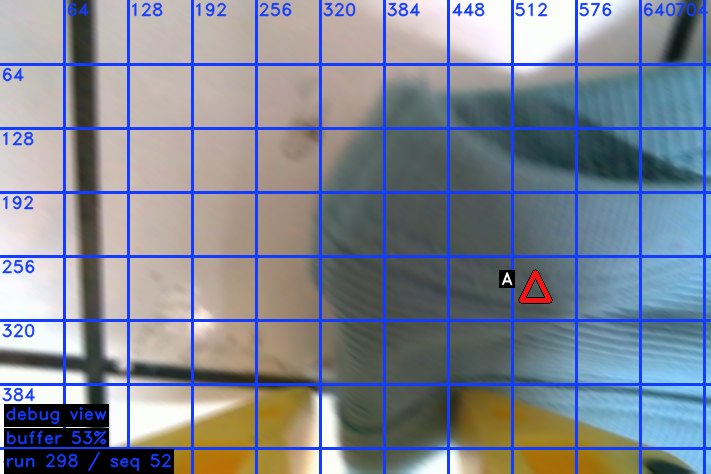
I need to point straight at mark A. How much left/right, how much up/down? 2.6 cm to the right, 2.9 cm up
